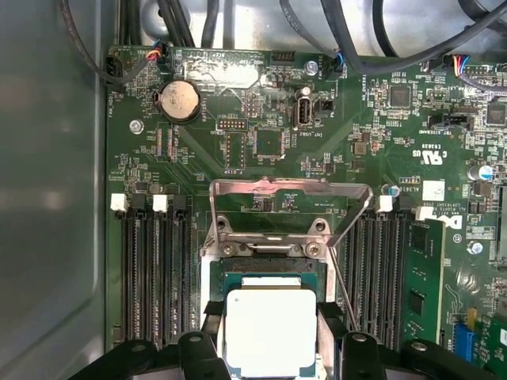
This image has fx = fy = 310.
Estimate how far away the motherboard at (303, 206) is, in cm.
17.9
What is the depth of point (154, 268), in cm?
17.3
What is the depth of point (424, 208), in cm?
16.0
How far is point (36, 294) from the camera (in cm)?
11.8
